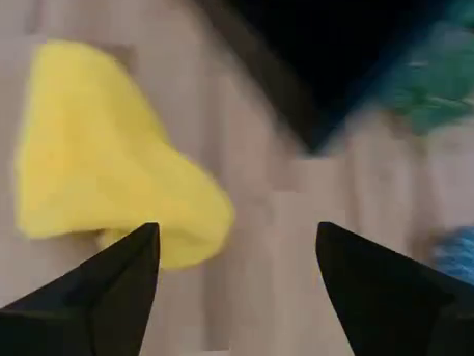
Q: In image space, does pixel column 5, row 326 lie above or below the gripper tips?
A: below
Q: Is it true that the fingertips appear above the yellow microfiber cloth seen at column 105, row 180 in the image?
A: no
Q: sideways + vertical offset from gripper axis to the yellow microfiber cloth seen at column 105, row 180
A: 96 mm left, 36 mm down
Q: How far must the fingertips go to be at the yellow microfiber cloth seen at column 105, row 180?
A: 185 mm
